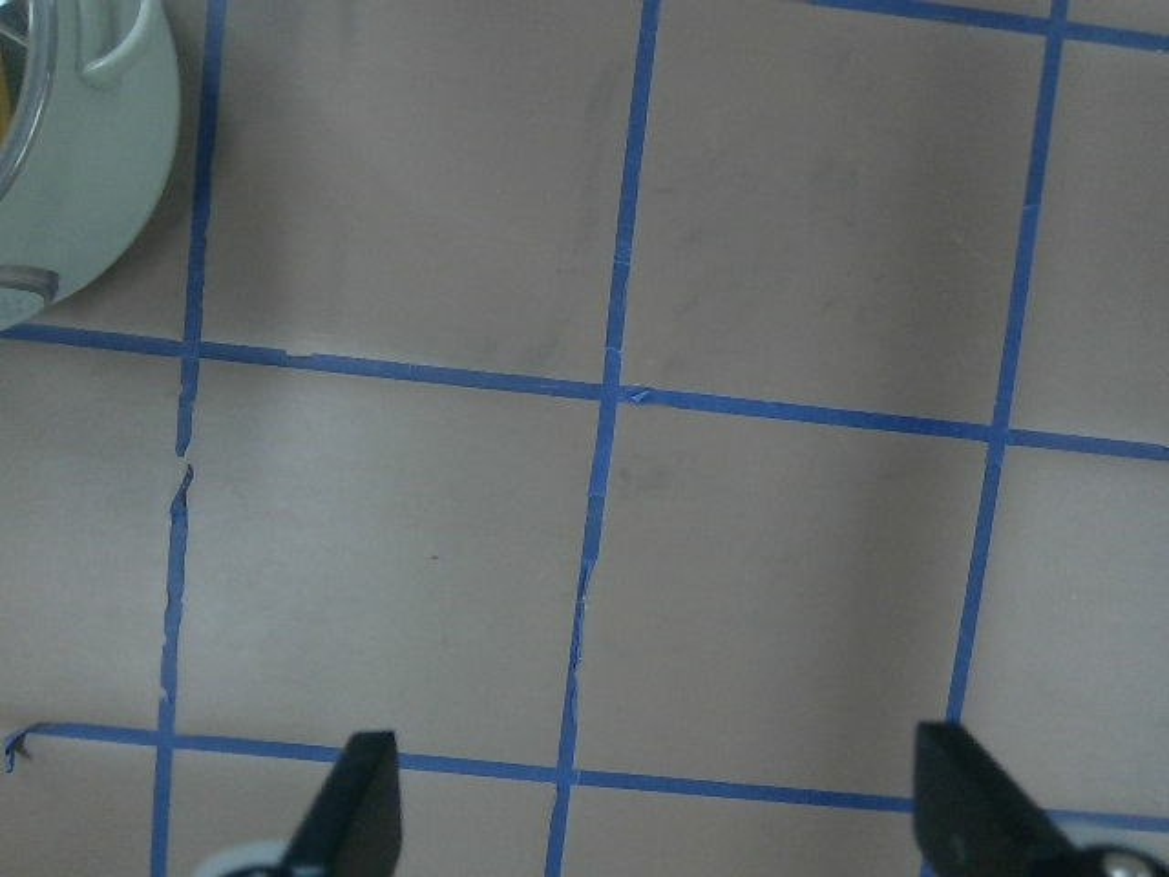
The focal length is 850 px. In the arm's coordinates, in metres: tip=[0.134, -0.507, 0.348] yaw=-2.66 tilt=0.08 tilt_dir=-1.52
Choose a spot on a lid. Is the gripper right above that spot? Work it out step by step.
Lid: at (33, 63)
Going straight down, the gripper lands at: (595, 519)
Error right in the picture ≈ -0.228 m
Error up in the picture ≈ 0.211 m
Picture right, in the arm's axes = (cos(yaw), sin(yaw)) = (cos(-2.66), sin(-2.66)) = (-0.886, -0.463)
Picture up, in the arm's axes = (-sin(yaw), cos(yaw)) = (0.463, -0.886)
Move = error right × picture right + error up × picture up = -0.228 × (-0.886, -0.463) + 0.211 × (0.463, -0.886) = (0.300, -0.081) m
New position = tip + move = (0.134, -0.507) + (0.300, -0.081) = (0.434, -0.588) m
Length of the move = √(0.300² + (-0.081)²) = 0.311 m
Lined up (within 0.02 m)? 0.311 ≥ 0.02, so no
